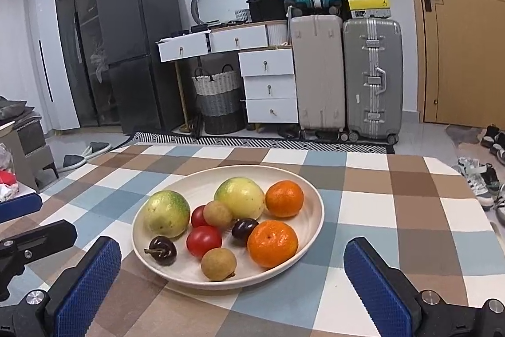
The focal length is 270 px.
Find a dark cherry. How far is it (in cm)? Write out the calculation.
Pixel: (161, 248)
Edges: (150, 241), (175, 260)
Apparent size = sqrt((175 - 150)^2 + (260 - 241)^2) = 31 px
Actual size ≈ 2.8 cm
Depth = focal length * actual size / apparent size = 270 * 2.8 / 31 = 24.4 cm
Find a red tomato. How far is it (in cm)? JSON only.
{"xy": [203, 238], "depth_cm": 23.3}
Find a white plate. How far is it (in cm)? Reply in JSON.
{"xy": [198, 188], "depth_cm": 34.8}
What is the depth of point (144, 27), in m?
1.83
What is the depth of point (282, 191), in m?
0.27
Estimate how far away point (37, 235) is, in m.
0.13
